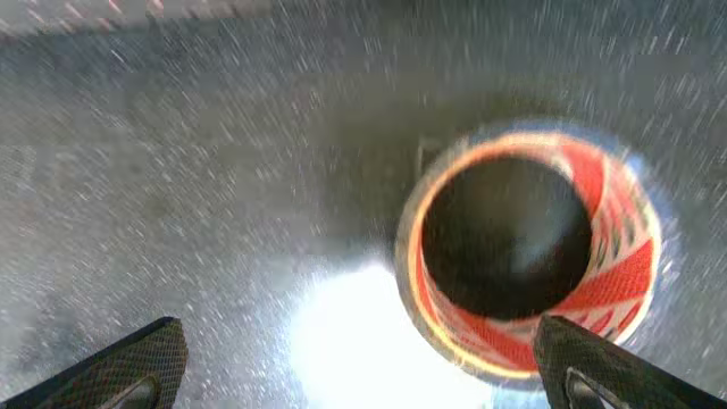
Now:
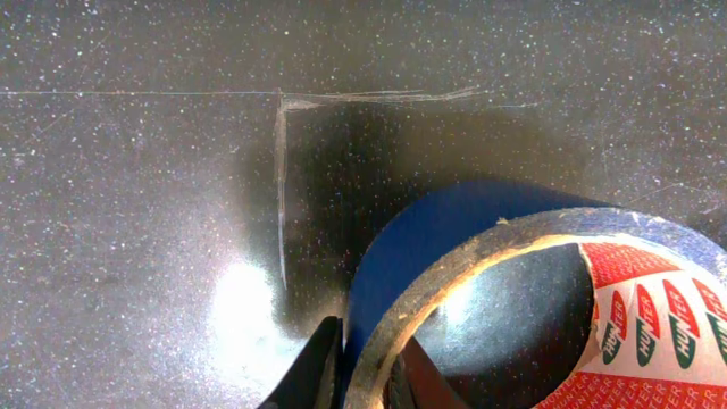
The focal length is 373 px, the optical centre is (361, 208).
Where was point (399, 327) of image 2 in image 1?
moved
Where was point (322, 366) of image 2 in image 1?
on the gripper
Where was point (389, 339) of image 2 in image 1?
moved
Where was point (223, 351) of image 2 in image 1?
[377, 309]
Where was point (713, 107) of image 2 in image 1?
out of view
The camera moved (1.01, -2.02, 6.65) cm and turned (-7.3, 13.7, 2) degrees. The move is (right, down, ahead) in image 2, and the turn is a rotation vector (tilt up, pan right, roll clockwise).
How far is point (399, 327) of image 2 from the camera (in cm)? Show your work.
Same point in image 1: it moved, so can't triangulate
Depth by eye ≈ 7.5 cm
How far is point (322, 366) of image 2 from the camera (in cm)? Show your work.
Same point in image 1: it moves with the camera, so can't triangulate
Depth by eye ≈ 7.3 cm
